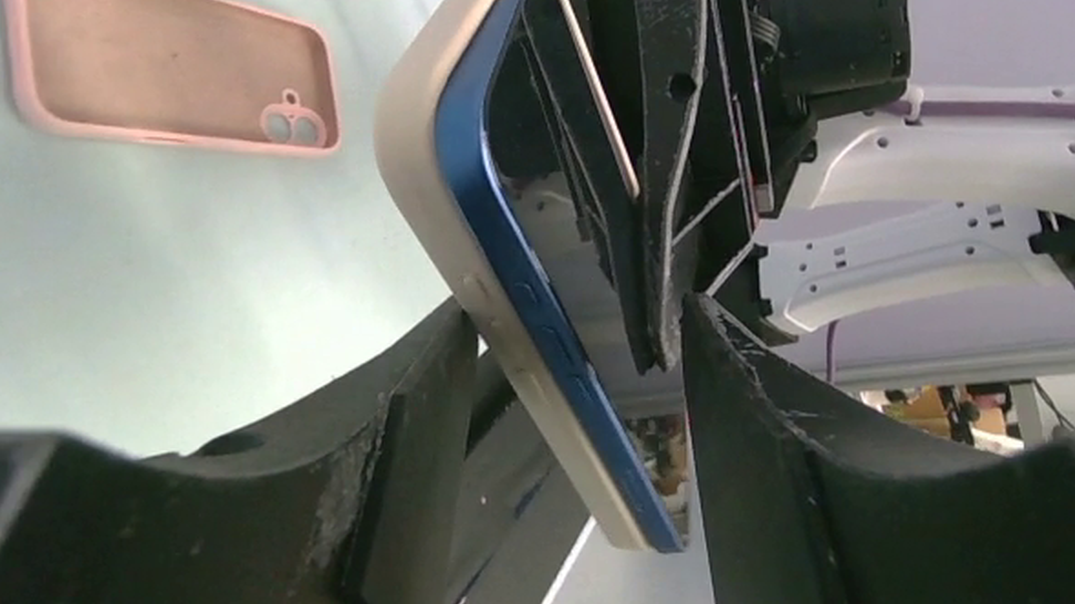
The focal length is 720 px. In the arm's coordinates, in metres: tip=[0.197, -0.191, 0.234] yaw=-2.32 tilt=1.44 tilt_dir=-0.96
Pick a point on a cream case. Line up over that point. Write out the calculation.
Cream case: at (424, 126)
Where the gripper would land: (57, 413)
Gap right in the image ~ -0.058 m, ignoring height (the point only appears right of the landing spot because of the viewpoint)
Gap up in the image ~ 0.008 m
Image right, in the arm's axes = (cos(yaw), sin(yaw)) = (cos(-2.32), sin(-2.32)) = (-0.681, -0.732)
Image up, in the arm's axes = (-sin(yaw), cos(yaw)) = (0.732, -0.681)
Move = gap right * image right + gap up * image up = -0.058 * (-0.681, -0.732) + 0.008 * (0.732, -0.681) = (0.045, 0.037) m
Goal = tip + move = (0.197, -0.191) + (0.045, 0.037) = (0.242, -0.154) m
Distance to move = sqrt(0.045**2 + 0.037**2) = 0.058 m
Lined up before moving (within 0.02 m)? 0.058 >= 0.02, so no
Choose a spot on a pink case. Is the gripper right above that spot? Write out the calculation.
Pink case: at (168, 53)
Where the gripper would land: (57, 413)
Gap right in the image ~ -0.003 m
Gap up in the image ~ 0.158 m
Image right, in the arm's axes = (cos(yaw), sin(yaw)) = (cos(-2.32), sin(-2.32)) = (-0.681, -0.732)
Image up, in the arm's axes = (-sin(yaw), cos(yaw)) = (0.732, -0.681)
Move = gap right * image right + gap up * image up = -0.003 * (-0.681, -0.732) + 0.158 * (0.732, -0.681) = (0.118, -0.105) m
Goal = tip + move = (0.197, -0.191) + (0.118, -0.105) = (0.315, -0.296) m
Distance to move = sqrt(0.118**2 + (-0.105)**2) = 0.158 m
Lined up (within 0.02 m)? 0.158 >= 0.02, so no
